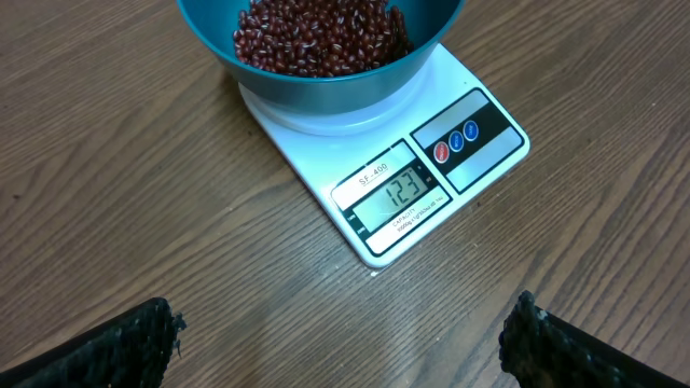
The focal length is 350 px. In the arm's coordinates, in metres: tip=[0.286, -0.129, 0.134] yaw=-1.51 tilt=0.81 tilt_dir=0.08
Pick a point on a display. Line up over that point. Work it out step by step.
Display: pixel (396, 194)
Where the gripper would land: (348, 322)
Gap right in the image ≈ 0.032 m
Gap up in the image ≈ 0.082 m
Image right, in the arm's axes = (cos(yaw), sin(yaw)) = (cos(-1.51), sin(-1.51)) = (0.061, -0.998)
Image up, in the arm's axes = (-sin(yaw), cos(yaw)) = (0.998, 0.061)
Move = gap right · image right + gap up · image up = 0.032 · (0.061, -0.998) + 0.082 · (0.998, 0.061) = (0.084, -0.027) m
Target = tip + move = (0.286, -0.129) + (0.084, -0.027) = (0.370, -0.156) m
Distance to move = √(0.084² + (-0.027)²) = 0.088 m
Already lined up (within 0.02 m)? 0.088 ≥ 0.02, so no
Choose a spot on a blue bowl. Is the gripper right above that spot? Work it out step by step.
Blue bowl: pixel (319, 96)
Where the gripper would land: (348, 322)
Gap right in the image ≈ -0.015 m
Gap up in the image ≈ 0.113 m
Image right, in the arm's axes = (cos(yaw), sin(yaw)) = (cos(-1.51), sin(-1.51)) = (0.061, -0.998)
Image up, in the arm's axes = (-sin(yaw), cos(yaw)) = (0.998, 0.061)
Move = gap right · image right + gap up · image up = -0.015 · (0.061, -0.998) + 0.113 · (0.998, 0.061) = (0.112, 0.022) m
Target = tip + move = (0.286, -0.129) + (0.112, 0.022) = (0.398, -0.107) m
Distance to move = √(0.112² + 0.022²) = 0.114 m
Lined up (within 0.02 m)? 0.114 ≥ 0.02, so no
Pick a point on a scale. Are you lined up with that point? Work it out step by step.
Scale: pixel (417, 151)
Where the gripper would land: (348, 322)
Gap right in the image ≈ 0.048 m
Gap up in the image ≈ 0.113 m
Image right, in the arm's axes = (cos(yaw), sin(yaw)) = (cos(-1.51), sin(-1.51)) = (0.061, -0.998)
Image up, in the arm's axes = (-sin(yaw), cos(yaw)) = (0.998, 0.061)
Move = gap right · image right + gap up · image up = 0.048 · (0.061, -0.998) + 0.113 · (0.998, 0.061) = (0.116, -0.041) m
Target = tip + move = (0.286, -0.129) + (0.116, -0.041) = (0.402, -0.170) m
Distance to move = √(0.116² + (-0.041)²) = 0.123 m
Lined up (within 0.02 m)? 0.123 ≥ 0.02, so no
